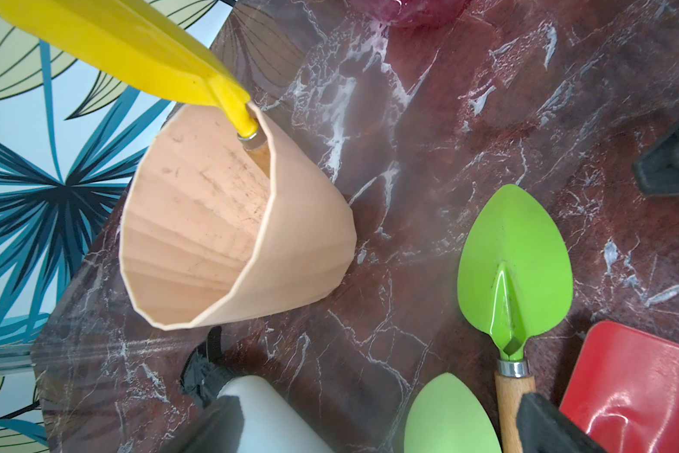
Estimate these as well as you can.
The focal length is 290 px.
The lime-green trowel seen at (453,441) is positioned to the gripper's right.
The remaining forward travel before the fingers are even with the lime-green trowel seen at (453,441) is 57 millimetres.
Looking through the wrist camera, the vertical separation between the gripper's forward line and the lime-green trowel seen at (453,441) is 117 millimetres down.
